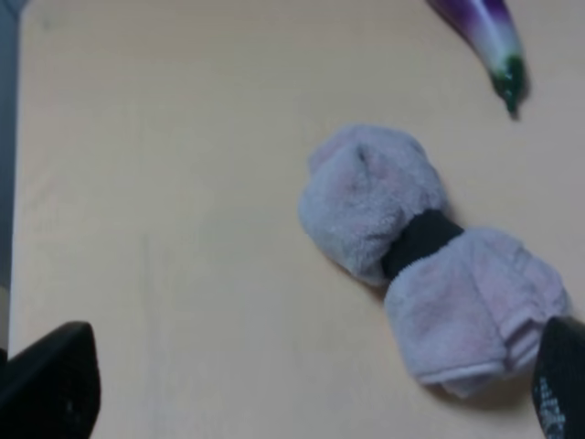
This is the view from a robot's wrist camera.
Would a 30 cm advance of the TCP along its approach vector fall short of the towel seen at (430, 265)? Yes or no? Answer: No.
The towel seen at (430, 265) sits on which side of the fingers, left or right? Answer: Right.
